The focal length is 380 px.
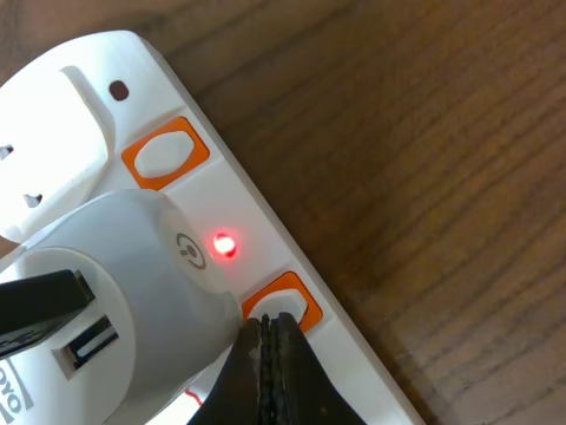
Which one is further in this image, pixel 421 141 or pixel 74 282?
pixel 421 141

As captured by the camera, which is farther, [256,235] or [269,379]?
[256,235]

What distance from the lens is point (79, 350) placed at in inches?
2.80

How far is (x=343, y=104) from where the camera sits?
12.2cm

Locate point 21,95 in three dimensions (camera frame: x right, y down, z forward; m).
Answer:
(-0.076, -0.034, 0.106)

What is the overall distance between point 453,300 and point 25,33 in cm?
18.1

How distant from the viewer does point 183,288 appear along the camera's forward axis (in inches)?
2.87

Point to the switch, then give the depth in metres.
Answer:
(285, 300), 0.102 metres

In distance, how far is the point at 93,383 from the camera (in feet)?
0.231

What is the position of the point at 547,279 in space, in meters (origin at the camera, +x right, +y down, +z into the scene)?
(0.076, 0.019, 0.114)

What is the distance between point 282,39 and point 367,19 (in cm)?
2.7

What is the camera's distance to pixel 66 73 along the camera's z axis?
0.341ft

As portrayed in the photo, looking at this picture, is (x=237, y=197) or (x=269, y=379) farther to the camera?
(x=237, y=197)

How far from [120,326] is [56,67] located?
0.080 m

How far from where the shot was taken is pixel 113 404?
0.070 metres

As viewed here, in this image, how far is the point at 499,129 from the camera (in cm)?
11.6

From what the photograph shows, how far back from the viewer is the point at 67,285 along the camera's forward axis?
6.6 cm
